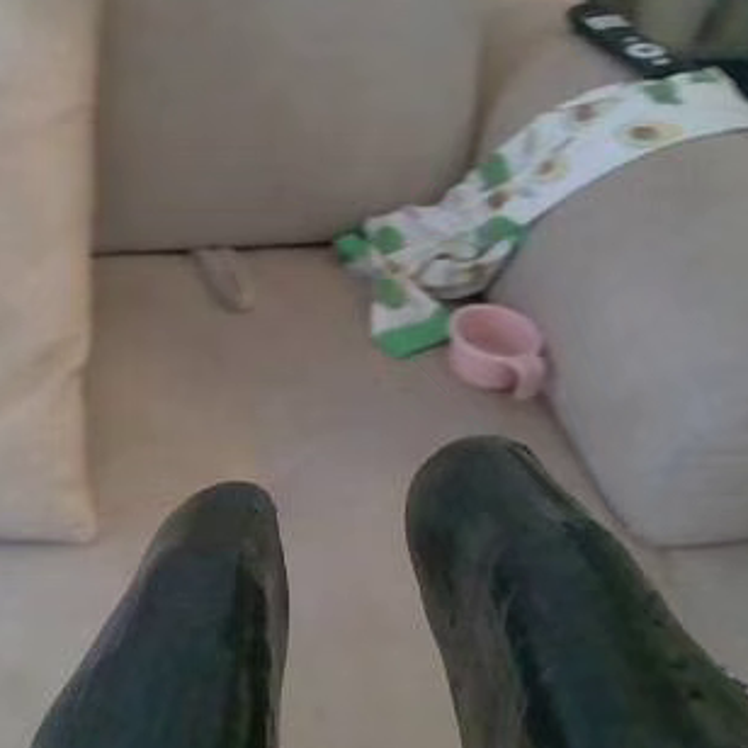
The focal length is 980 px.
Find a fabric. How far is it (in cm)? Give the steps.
Location: (426, 256)
Edge pixels: (373, 302), (721, 71)
Size in pixels = √((721 − 373)² + (302 − 71)²) = 418 px
True size ≈ 38.6 cm
Depth = focal length × true size ÷ size in pixels = 980 × 38.6 ÷ 418 = 90.5 cm
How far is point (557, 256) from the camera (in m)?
0.828
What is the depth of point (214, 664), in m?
0.066
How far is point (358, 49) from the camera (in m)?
0.901
